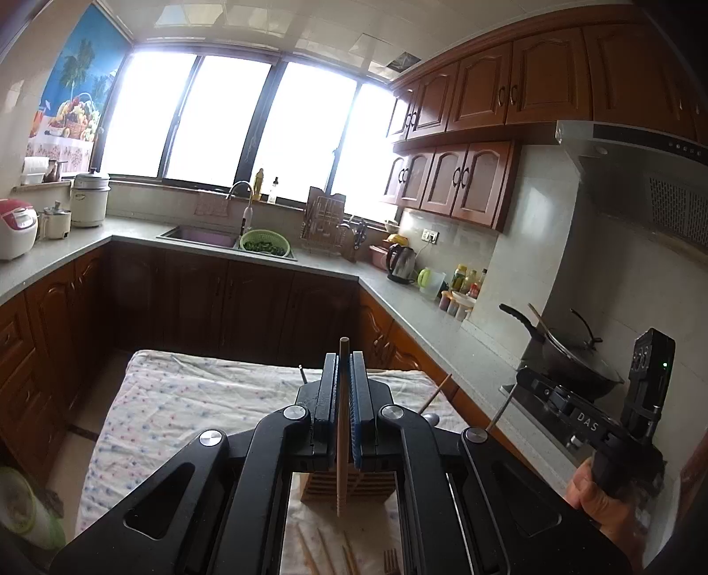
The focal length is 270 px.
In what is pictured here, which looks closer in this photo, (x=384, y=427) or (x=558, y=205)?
(x=384, y=427)

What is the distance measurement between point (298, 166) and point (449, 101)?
4.021 ft

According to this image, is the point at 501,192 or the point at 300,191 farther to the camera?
the point at 300,191

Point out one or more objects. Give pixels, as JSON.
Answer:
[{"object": "slatted wooden holder", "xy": [350, 487]}]

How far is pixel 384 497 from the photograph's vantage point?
342mm

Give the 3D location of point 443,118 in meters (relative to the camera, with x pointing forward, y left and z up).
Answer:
(1.184, -0.553, 0.926)

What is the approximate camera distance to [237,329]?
57.59 inches

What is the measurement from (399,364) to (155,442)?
915 mm

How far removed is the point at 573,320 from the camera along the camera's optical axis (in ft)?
2.683

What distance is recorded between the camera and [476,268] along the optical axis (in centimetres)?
140.8

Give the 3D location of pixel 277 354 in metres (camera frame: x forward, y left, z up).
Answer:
(1.589, 0.383, -0.386)

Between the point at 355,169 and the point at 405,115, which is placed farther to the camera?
the point at 355,169

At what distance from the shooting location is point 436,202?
1403mm

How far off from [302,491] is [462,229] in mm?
1638

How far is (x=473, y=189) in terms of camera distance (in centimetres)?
113.8

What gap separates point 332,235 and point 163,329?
1232 mm

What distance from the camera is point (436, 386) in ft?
2.455

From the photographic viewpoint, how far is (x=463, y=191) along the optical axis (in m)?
1.196
